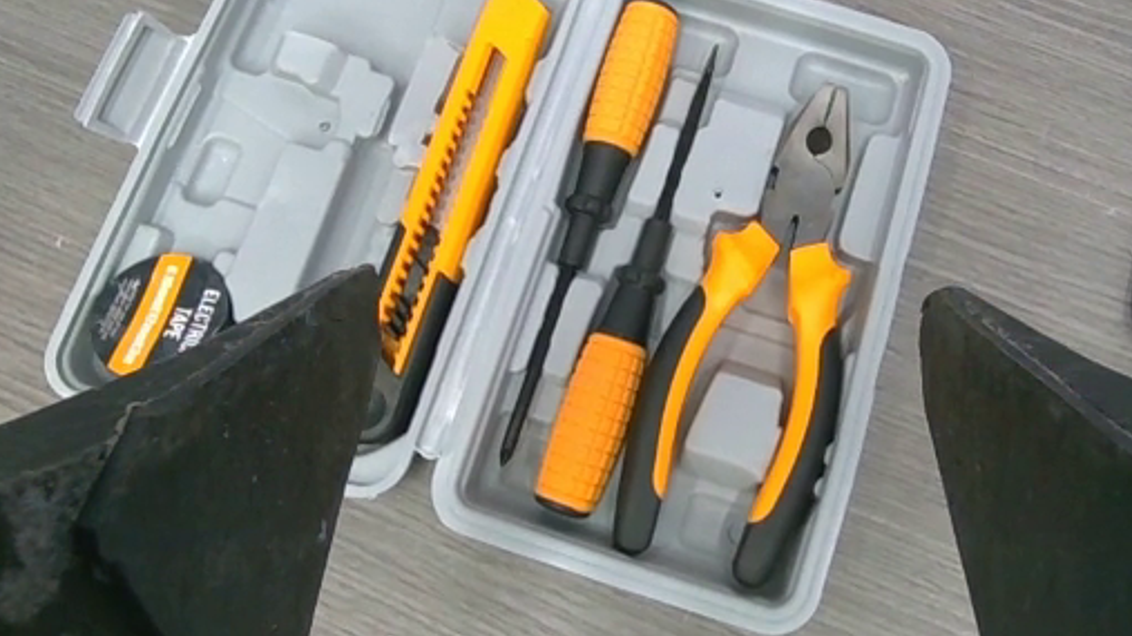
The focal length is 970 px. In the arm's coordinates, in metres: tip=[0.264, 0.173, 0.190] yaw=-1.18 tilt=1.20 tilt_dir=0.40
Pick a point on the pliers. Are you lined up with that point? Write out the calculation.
Pliers: at (793, 222)
Going straight down, the gripper lands at: (658, 404)
Offset right in the picture ≈ 0.044 m
Offset up in the picture ≈ 0.060 m
Picture right, in the arm's axes = (cos(yaw), sin(yaw)) = (cos(-1.18), sin(-1.18)) = (0.381, -0.925)
Picture up, in the arm's axes = (-sin(yaw), cos(yaw)) = (0.925, 0.381)
Move = offset right * picture right + offset up * picture up = 0.044 * (0.381, -0.925) + 0.060 * (0.925, 0.381) = (0.072, -0.018) m
New position = tip + move = (0.264, 0.173) + (0.072, -0.018) = (0.336, 0.155) m
Distance to move = sqrt(0.072^2 + (-0.018)^2) = 0.074 m
Lined up (within 0.02 m)? 0.074 >= 0.02, so no
